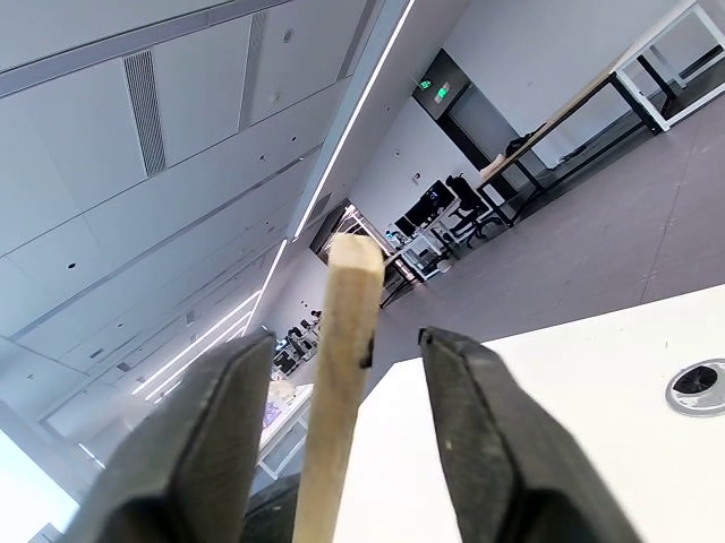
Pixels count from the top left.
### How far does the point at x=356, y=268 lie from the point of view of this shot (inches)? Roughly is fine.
3 in

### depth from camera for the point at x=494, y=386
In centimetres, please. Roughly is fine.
7 cm

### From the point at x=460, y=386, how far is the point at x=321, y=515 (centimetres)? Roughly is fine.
7 cm

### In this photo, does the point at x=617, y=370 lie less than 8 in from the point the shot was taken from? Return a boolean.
false

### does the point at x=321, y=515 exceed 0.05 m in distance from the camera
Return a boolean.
true

